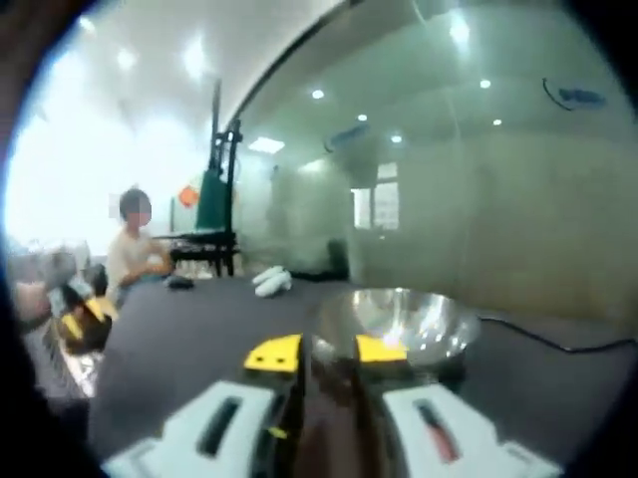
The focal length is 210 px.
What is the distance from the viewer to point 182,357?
8.68 inches

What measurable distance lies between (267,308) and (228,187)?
27.77 inches

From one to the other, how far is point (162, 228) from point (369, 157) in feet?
13.231

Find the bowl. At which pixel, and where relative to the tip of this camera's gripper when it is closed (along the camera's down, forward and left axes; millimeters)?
(404, 321), offset (56, 133, -95)

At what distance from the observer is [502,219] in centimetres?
35.0

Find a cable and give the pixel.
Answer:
[571,350]

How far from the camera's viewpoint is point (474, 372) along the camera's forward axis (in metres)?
0.186

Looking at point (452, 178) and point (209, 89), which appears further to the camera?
point (209, 89)

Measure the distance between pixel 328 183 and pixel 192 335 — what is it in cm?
70.4

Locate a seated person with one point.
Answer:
[135,251]

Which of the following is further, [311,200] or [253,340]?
[311,200]

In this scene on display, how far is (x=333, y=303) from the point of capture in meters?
0.281

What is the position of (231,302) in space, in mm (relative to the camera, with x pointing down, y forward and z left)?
(157, 480, 244)

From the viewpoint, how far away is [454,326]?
7.80 inches

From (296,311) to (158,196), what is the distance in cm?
398.8

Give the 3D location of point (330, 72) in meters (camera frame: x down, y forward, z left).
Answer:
(-0.800, 0.753, -0.015)

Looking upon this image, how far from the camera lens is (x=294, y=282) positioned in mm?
712

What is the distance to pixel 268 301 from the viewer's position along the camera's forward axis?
1.685 feet

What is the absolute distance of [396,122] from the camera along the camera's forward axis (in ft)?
1.798

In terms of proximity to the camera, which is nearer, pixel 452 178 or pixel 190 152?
pixel 452 178
